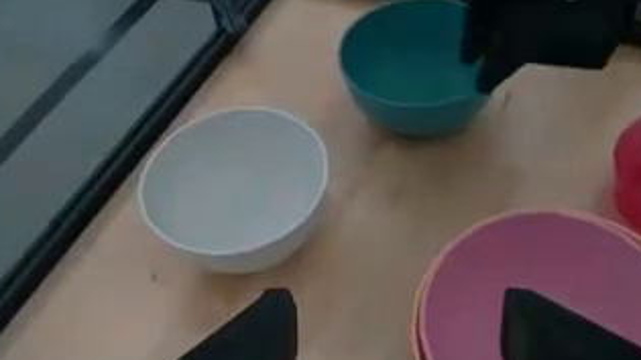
(1) How far back from the lens is the pink bowl at column 556, row 259? Roughly is fine.
Solution: 384 mm
(2) Tell me the distance between the pink bowl at column 556, row 259 and the teal bowl at column 408, row 64. Roughly is fine.
Solution: 313 mm
(3) Pick the nearer of the spot at pixel column 603, row 94 and the spot at pixel column 328, row 328.
Solution: The spot at pixel column 328, row 328
